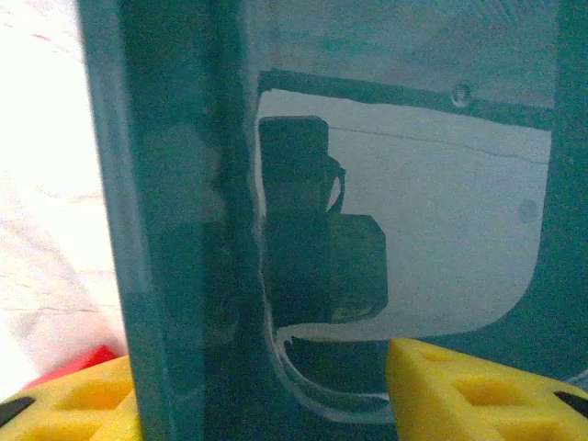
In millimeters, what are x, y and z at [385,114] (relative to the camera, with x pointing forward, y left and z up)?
(120, -32, 36)

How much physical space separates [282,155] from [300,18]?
0.042 meters

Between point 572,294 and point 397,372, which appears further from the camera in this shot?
point 572,294

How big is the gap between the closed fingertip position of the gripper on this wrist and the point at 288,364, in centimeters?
4.4

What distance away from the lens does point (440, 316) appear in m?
0.136

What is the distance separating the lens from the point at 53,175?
11.7 cm

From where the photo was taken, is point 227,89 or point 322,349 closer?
point 227,89

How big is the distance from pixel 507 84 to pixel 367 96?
4.8 centimetres

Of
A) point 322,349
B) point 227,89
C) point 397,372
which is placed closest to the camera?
point 397,372

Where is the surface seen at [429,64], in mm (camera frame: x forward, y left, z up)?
(117, -46, 51)

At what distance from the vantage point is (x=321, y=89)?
0.117 metres

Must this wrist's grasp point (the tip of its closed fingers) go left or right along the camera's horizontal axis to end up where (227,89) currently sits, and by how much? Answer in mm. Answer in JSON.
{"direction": "left", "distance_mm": 20}

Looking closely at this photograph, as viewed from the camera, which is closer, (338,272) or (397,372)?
(397,372)

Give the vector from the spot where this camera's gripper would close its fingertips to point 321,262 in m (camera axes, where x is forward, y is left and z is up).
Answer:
(0.035, -0.011, 0.021)

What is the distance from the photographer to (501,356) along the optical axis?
0.455ft

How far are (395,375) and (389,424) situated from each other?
0.068 metres

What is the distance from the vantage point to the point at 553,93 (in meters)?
0.121

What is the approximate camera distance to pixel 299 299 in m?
0.129

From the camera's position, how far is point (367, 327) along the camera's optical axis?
0.438ft

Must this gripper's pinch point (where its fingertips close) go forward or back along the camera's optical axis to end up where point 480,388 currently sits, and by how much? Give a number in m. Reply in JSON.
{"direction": "back", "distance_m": 0.022}

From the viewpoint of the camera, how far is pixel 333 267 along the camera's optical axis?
5.05 inches

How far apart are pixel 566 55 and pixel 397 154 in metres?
0.064

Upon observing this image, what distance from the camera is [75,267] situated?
12.2cm

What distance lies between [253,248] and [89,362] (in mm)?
67

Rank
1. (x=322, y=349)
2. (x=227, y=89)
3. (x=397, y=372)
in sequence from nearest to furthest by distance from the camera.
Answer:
(x=397, y=372) → (x=227, y=89) → (x=322, y=349)

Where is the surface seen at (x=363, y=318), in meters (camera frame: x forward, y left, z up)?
(0.133, -0.028, -0.036)
